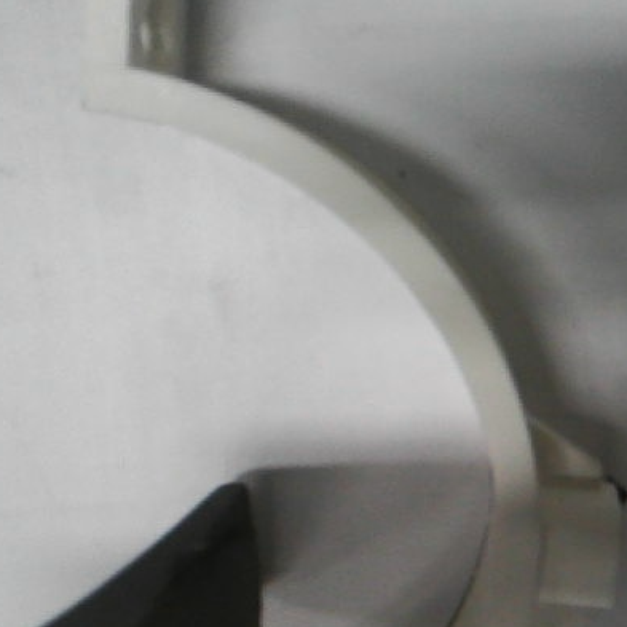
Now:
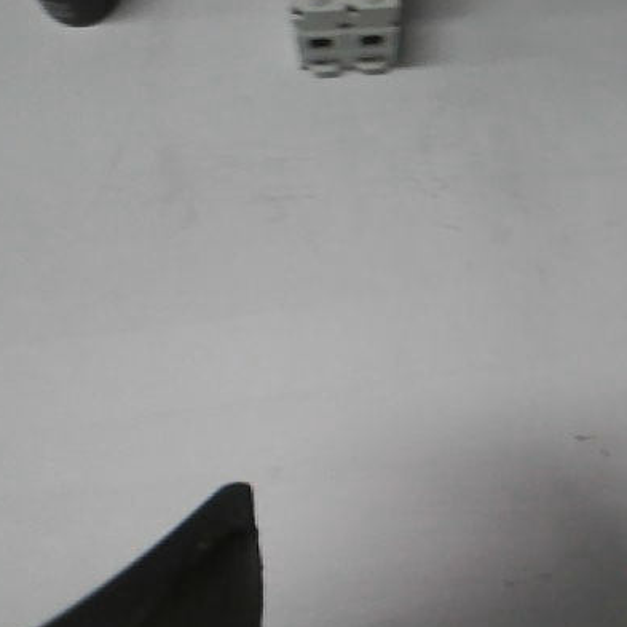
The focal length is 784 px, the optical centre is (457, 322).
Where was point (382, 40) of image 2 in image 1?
out of view
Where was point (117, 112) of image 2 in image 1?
out of view
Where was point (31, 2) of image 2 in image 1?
out of view
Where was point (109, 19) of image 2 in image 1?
out of view
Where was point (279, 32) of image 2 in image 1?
out of view
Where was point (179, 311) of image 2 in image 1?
out of view
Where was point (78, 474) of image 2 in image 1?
out of view
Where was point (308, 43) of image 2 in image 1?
out of view
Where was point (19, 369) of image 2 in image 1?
out of view
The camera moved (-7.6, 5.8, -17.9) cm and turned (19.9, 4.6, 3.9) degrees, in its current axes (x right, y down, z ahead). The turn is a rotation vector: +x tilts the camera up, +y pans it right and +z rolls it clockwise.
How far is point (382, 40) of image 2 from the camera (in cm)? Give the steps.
Same point in image 1: out of view, so can't triangulate
Estimated depth ≈ 28.1 cm
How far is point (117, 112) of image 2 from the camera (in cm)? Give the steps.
Same point in image 1: out of view, so can't triangulate
Estimated depth ≈ 28.6 cm
